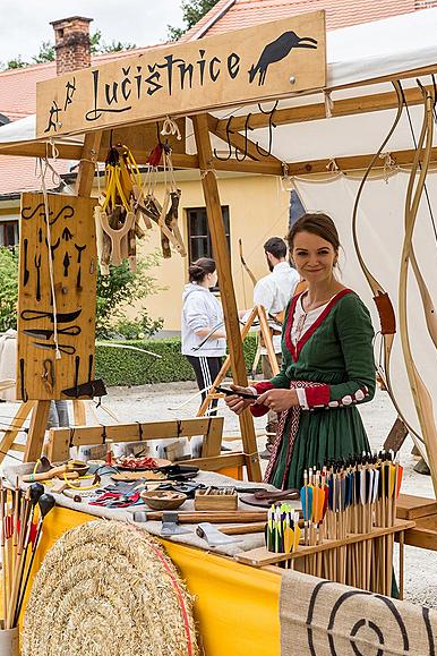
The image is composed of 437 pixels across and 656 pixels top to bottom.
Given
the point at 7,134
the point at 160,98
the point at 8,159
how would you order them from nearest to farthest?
the point at 160,98
the point at 7,134
the point at 8,159

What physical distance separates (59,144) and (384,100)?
1208 mm

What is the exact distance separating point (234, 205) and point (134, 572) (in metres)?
14.4

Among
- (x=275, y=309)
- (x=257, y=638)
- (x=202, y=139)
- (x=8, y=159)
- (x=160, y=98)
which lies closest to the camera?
(x=257, y=638)

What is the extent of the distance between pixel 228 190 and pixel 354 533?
14.5 m

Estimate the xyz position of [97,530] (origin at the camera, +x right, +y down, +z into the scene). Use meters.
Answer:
(-0.33, 0.55, 2.88)

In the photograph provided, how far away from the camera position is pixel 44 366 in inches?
153

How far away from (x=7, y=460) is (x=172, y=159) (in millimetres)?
4546

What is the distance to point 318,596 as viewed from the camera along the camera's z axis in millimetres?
2286

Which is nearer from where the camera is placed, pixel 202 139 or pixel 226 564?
pixel 226 564

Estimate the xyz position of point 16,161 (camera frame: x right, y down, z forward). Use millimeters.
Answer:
(-4110, -3385, 21598)

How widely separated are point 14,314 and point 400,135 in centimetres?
1110

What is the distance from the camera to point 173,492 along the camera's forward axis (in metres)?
3.15

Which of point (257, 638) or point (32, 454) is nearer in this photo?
point (257, 638)

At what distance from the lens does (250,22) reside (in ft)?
71.5

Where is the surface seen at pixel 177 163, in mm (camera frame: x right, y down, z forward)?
(-167, -664, 4295)

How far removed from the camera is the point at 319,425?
3402 millimetres

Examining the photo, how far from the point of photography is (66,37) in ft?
71.8

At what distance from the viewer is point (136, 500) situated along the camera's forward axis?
3162 mm

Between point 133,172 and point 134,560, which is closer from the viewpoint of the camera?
point 134,560

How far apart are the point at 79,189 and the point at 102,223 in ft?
0.58

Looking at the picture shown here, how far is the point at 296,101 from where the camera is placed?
3.87 metres

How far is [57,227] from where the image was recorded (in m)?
3.90
